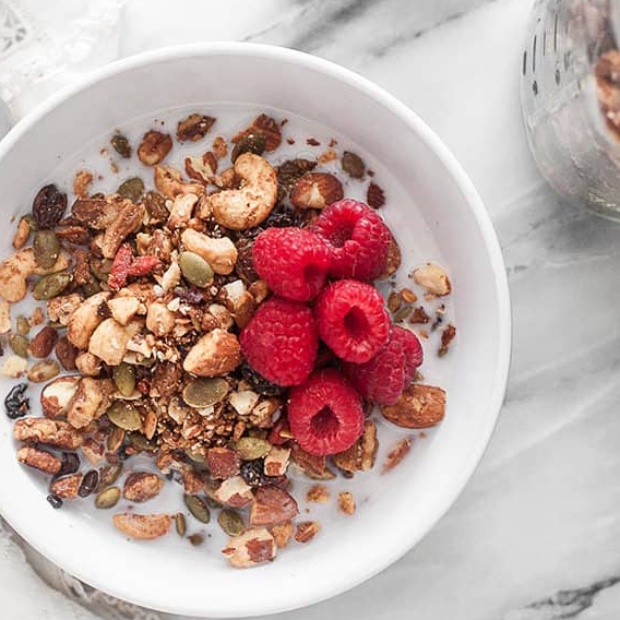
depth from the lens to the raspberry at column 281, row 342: 41.3 cm
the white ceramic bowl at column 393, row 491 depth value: 44.2 cm
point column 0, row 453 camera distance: 43.8 cm
